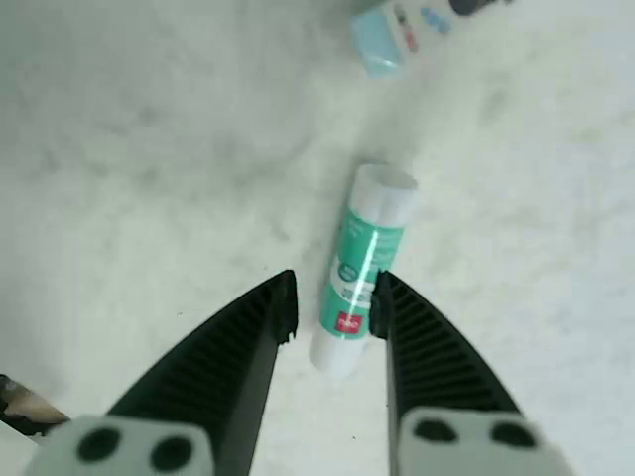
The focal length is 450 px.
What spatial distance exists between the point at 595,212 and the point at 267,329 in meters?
0.13

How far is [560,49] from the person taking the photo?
141mm

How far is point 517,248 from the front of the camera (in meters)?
0.17

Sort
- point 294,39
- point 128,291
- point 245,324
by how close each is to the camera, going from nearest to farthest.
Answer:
point 245,324
point 294,39
point 128,291

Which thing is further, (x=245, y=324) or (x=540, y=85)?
(x=540, y=85)

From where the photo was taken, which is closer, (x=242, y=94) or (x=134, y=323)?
(x=242, y=94)

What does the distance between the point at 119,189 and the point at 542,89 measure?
155 mm

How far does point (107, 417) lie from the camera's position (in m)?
0.08

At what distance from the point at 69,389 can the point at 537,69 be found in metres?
0.24

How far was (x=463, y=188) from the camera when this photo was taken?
0.534ft

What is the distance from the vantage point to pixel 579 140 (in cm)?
15.2

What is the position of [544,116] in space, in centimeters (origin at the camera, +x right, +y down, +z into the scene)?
(7.3, -4.1, 15.1)

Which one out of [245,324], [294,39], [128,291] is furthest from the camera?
[128,291]

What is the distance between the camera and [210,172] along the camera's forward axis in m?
0.17

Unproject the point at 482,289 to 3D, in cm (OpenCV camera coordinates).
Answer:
(6.2, 2.1, 18.1)

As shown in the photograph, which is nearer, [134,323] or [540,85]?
[540,85]

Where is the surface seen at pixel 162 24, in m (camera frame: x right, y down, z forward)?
(-0.054, -0.070, 0.146)

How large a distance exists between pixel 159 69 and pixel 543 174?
5.43 inches

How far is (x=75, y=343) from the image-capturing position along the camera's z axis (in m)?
0.21

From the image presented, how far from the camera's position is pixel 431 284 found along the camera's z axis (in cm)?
18.1

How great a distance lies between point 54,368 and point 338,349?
0.462ft

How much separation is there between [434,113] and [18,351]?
0.21 m

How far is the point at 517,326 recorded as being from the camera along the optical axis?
0.614 ft
